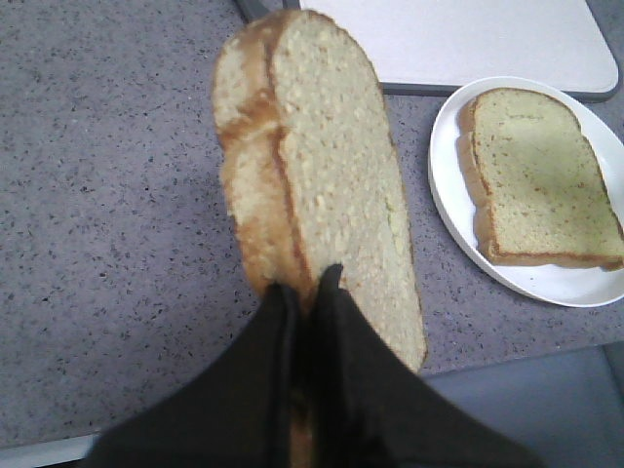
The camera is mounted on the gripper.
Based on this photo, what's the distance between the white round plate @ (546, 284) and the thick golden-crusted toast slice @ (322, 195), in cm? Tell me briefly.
About 25.8 cm, straight-line.
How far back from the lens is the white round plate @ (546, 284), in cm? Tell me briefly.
32.8 cm.
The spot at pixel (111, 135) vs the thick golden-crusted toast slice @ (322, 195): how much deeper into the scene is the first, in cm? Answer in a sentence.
That's about 16.3 cm.
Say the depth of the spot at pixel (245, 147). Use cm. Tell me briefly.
Close to 12.0 cm.
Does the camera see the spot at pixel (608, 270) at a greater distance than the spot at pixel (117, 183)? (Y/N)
Y
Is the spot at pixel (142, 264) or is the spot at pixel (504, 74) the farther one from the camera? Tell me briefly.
The spot at pixel (504, 74), I'd say.
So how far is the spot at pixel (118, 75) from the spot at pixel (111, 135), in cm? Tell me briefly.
Straight line: 4.5 cm.
